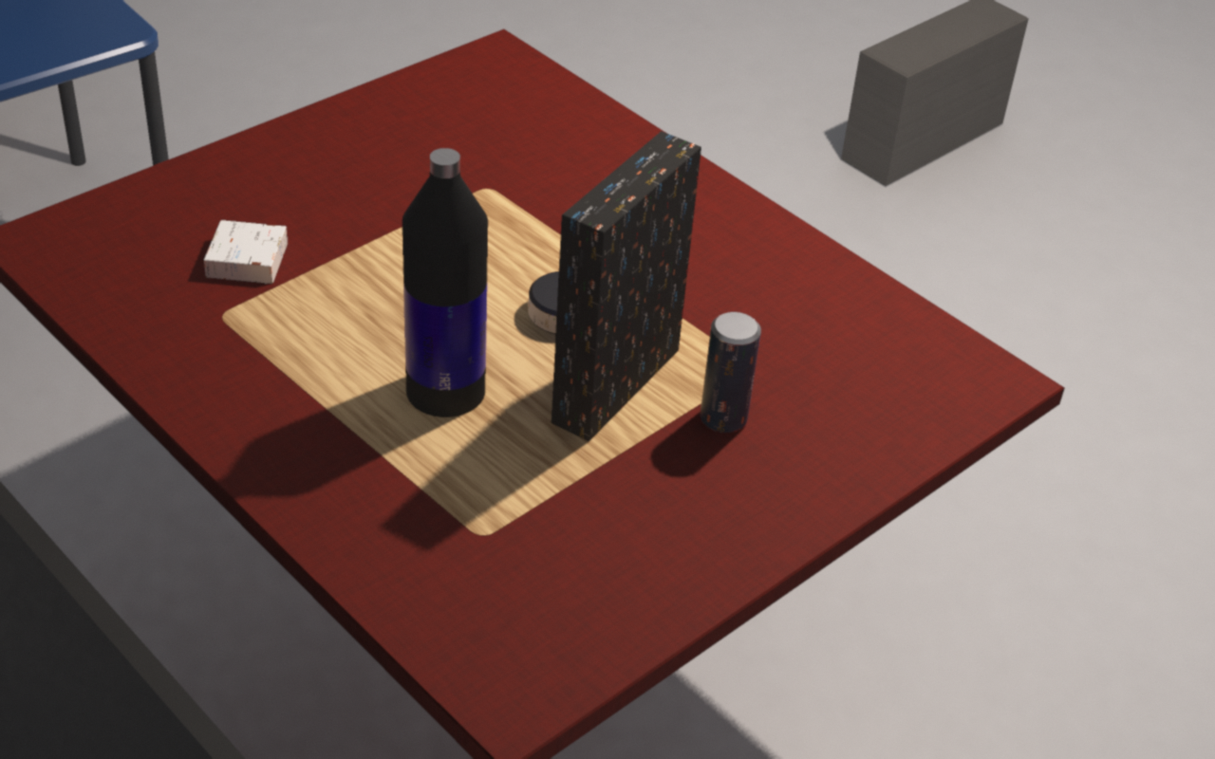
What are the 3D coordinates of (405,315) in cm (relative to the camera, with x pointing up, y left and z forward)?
(6.8, 21.3, 183.1)

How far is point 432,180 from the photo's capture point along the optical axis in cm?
172.5

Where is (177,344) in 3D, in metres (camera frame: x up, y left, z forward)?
(0.039, 0.485, 1.955)

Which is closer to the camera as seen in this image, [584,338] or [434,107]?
[584,338]

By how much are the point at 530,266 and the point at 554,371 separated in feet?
0.964

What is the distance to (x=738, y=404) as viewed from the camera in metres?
1.867

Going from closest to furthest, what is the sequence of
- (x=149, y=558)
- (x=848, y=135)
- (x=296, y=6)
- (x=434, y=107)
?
(x=434, y=107), (x=149, y=558), (x=848, y=135), (x=296, y=6)

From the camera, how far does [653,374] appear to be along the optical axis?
195.8 cm

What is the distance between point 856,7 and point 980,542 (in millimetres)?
1687

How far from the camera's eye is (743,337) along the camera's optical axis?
1.812 metres

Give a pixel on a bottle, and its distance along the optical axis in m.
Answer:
(445, 292), 1.775 m

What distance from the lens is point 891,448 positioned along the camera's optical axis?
1895 mm

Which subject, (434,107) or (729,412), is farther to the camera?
(434,107)

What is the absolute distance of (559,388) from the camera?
1.852 m

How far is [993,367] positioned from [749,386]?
0.331 m

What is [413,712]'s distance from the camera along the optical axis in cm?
239.3

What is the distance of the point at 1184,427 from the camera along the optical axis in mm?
2939

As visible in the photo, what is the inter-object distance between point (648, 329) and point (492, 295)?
249 mm
